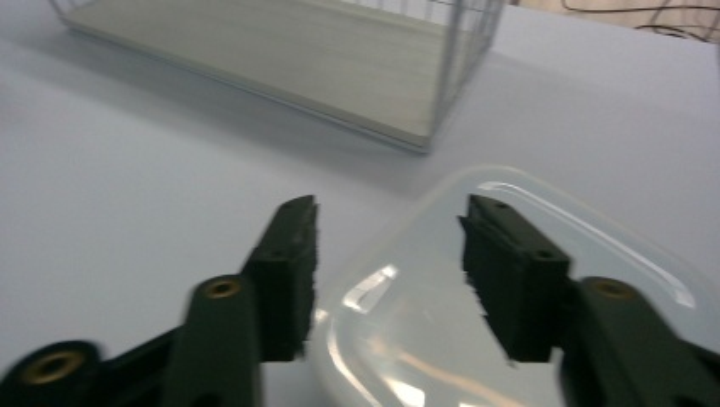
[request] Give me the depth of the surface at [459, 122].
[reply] 28.3cm, roughly.
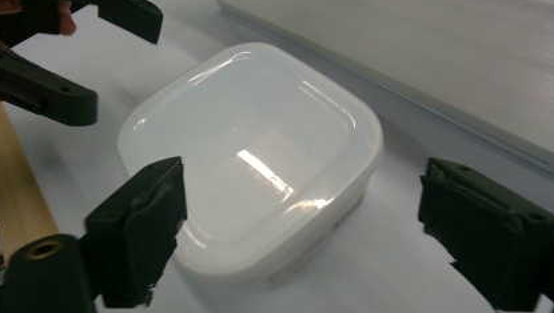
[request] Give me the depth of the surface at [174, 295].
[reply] 17.4cm, roughly.
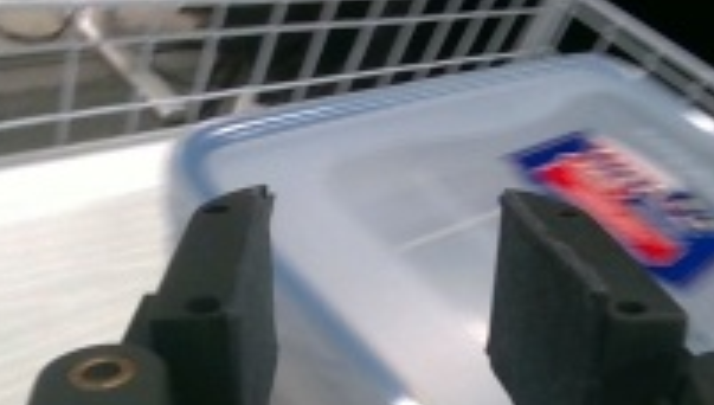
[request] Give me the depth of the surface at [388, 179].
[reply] 25.5cm, roughly.
